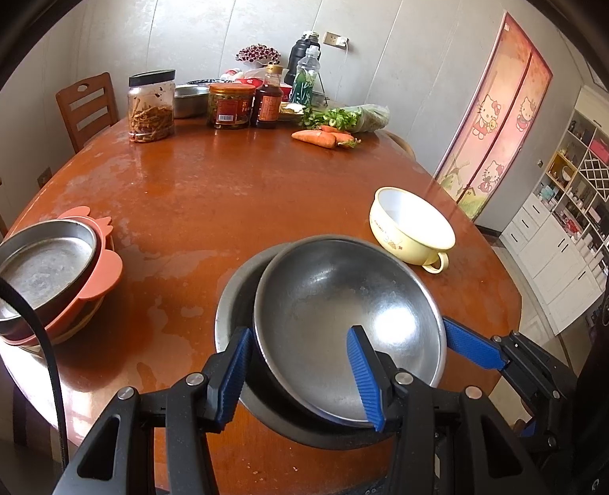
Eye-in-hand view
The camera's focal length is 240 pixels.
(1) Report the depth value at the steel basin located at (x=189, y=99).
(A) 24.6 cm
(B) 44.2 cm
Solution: B
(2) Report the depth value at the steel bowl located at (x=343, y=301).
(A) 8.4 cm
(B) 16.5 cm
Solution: B
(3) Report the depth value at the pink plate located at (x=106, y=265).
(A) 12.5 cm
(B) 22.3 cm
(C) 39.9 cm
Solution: A
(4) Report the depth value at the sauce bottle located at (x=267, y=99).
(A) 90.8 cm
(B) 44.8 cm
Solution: B
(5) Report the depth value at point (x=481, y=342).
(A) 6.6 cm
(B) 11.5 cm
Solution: B
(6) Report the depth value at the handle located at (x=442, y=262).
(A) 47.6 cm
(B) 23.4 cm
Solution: B
